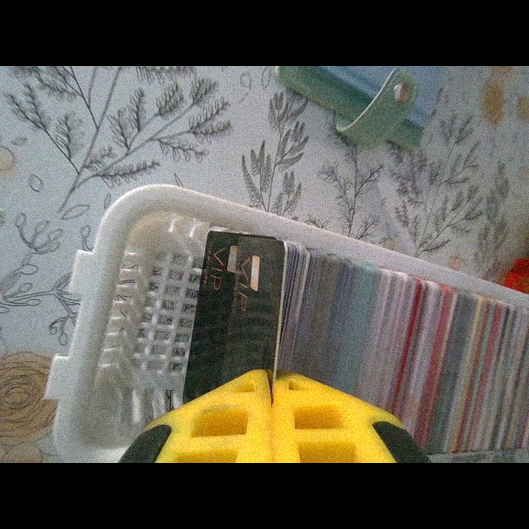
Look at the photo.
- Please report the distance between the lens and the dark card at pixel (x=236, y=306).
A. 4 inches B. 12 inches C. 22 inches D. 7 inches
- A. 4 inches
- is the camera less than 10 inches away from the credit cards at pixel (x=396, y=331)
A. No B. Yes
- B. Yes
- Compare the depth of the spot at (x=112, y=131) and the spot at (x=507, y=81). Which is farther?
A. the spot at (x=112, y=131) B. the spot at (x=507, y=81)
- B. the spot at (x=507, y=81)
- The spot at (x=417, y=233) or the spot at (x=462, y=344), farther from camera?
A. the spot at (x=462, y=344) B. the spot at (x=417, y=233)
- B. the spot at (x=417, y=233)
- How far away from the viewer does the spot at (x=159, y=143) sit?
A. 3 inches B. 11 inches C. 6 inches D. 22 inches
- C. 6 inches
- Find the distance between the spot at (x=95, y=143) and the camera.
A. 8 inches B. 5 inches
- B. 5 inches
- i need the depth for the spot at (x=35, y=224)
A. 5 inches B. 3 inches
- A. 5 inches
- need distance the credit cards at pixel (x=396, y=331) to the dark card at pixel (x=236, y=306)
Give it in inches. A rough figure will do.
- 3 inches.
